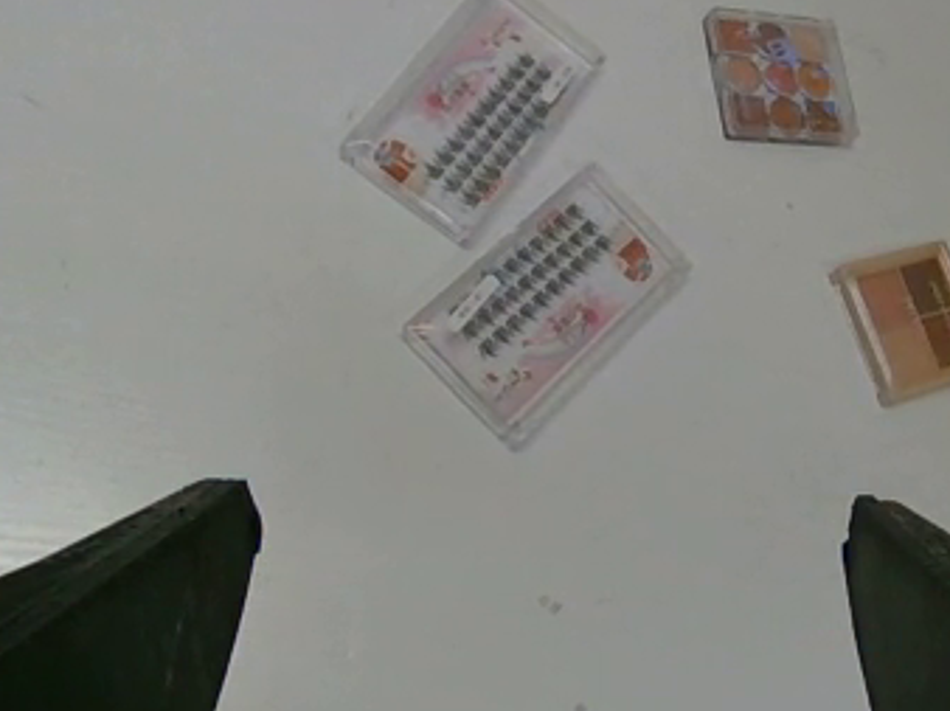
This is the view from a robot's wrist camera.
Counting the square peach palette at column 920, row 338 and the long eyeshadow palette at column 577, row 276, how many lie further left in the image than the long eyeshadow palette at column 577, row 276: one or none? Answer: none
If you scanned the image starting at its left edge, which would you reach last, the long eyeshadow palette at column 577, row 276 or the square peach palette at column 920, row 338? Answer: the square peach palette
